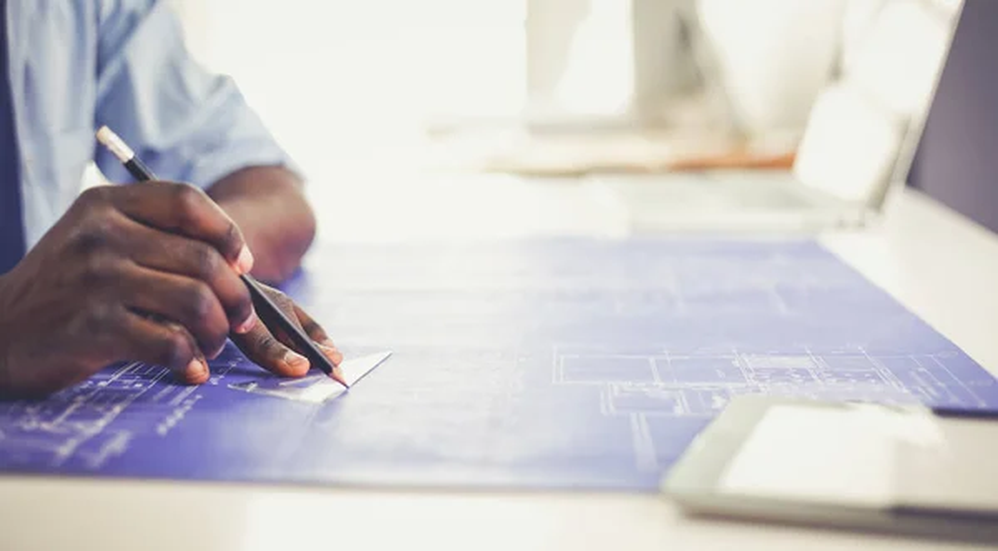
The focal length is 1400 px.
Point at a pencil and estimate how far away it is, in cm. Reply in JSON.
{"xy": [250, 283], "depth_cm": 67.5}
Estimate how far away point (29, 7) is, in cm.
96.0
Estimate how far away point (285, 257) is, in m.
0.905
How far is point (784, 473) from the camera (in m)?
0.545
